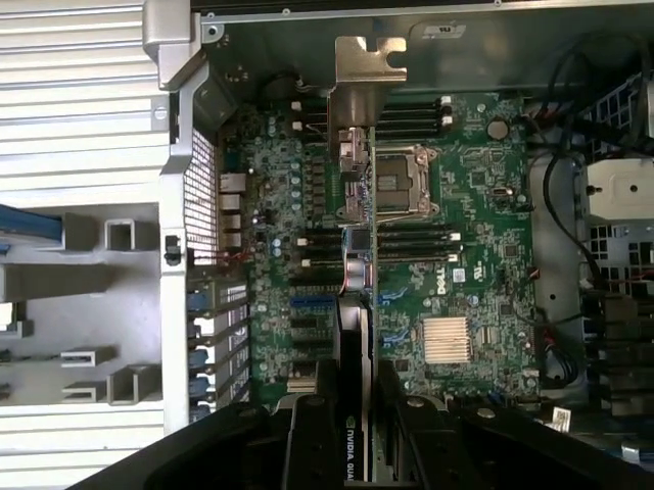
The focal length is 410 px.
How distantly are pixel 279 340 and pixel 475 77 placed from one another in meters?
0.32

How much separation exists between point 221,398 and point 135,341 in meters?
0.17

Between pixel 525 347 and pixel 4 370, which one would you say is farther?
pixel 4 370

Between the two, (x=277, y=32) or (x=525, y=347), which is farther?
(x=525, y=347)

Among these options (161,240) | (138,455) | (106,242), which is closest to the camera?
(138,455)

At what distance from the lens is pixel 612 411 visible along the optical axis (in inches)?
12.60

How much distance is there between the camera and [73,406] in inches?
16.81

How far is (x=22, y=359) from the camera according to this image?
420mm

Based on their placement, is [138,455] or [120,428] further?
[120,428]

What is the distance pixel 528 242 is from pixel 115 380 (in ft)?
1.40

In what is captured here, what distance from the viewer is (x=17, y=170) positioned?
44.1 cm

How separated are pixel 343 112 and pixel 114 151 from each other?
14.90 inches

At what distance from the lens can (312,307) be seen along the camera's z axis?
1.316 ft

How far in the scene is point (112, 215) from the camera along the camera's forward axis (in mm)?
430

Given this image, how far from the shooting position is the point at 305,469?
80mm

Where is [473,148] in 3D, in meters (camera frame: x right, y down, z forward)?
(0.147, -0.101, 0.404)

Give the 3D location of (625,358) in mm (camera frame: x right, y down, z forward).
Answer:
(239, 88, 320)

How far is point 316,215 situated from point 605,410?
30.1 cm

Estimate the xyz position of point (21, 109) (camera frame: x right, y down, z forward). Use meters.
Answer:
(-0.340, -0.155, 0.443)

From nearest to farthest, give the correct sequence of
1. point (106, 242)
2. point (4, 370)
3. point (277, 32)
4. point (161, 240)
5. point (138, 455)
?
1. point (138, 455)
2. point (161, 240)
3. point (277, 32)
4. point (106, 242)
5. point (4, 370)

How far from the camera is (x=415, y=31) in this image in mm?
299

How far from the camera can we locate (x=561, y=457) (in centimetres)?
8.6

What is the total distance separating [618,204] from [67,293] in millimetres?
481
